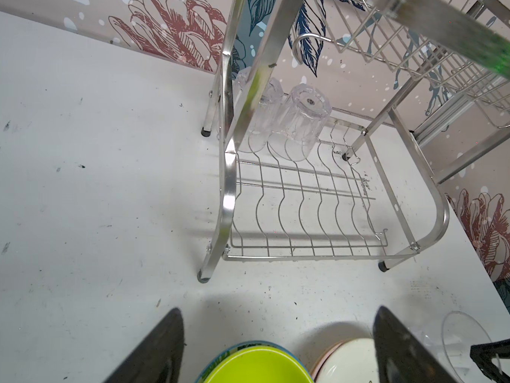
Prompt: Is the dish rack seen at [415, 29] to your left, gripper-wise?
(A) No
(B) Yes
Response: A

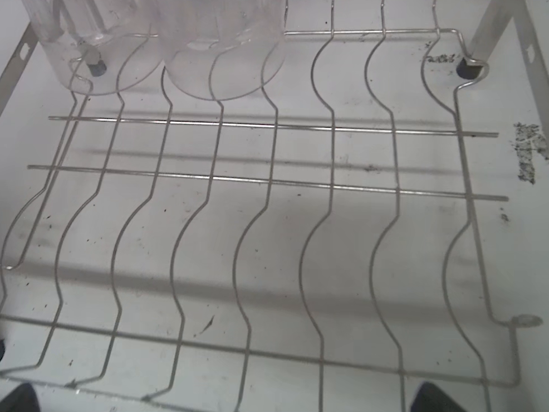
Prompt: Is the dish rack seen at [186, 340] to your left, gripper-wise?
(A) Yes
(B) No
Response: A

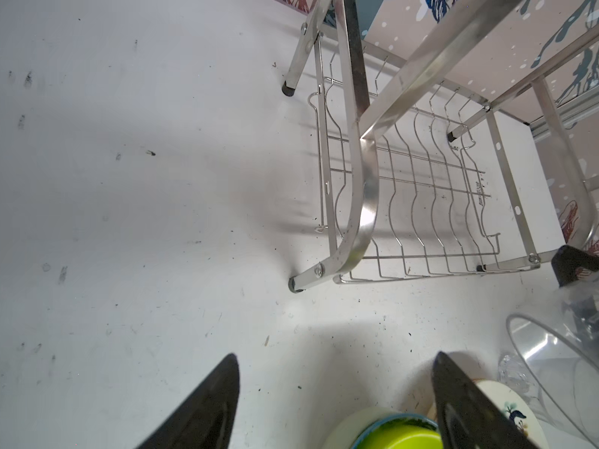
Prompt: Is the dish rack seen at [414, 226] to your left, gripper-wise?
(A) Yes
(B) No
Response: B

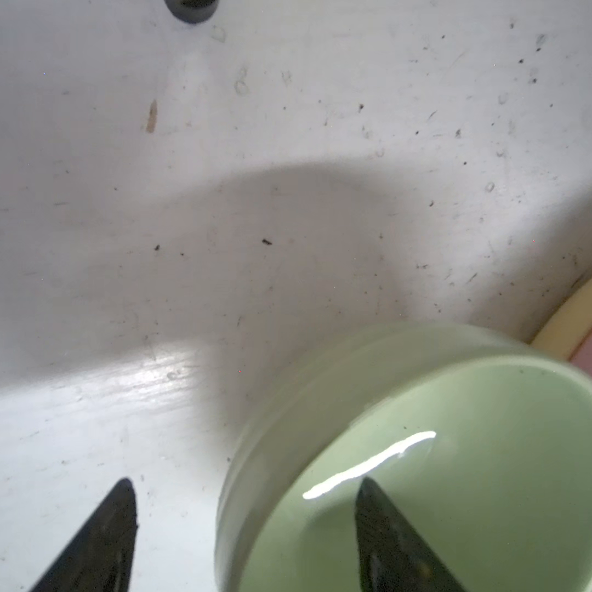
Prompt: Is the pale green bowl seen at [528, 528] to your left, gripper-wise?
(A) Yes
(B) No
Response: B

